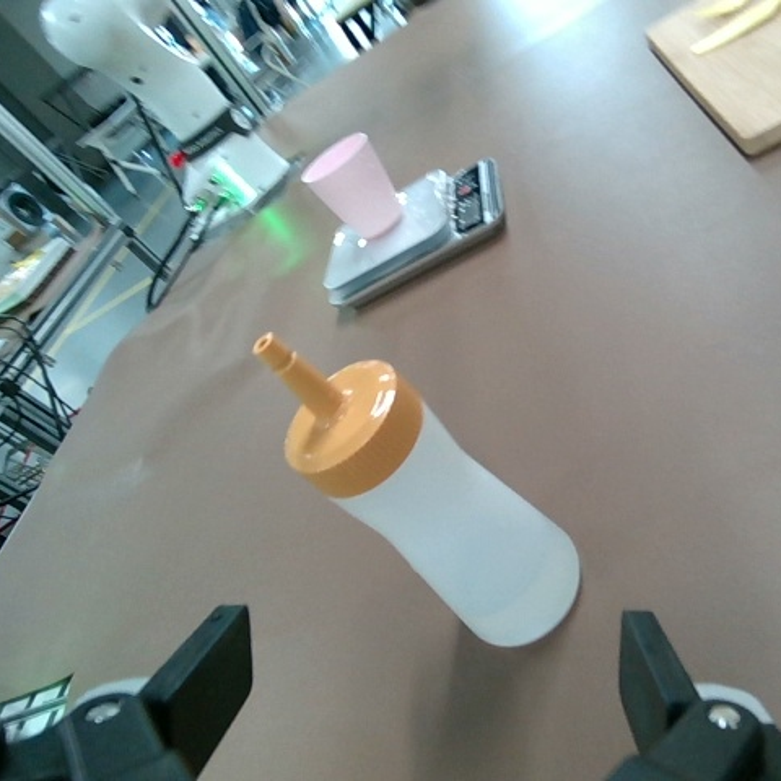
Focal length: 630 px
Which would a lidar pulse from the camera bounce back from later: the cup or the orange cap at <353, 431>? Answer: The cup.
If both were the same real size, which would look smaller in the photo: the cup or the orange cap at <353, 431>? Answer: The cup.
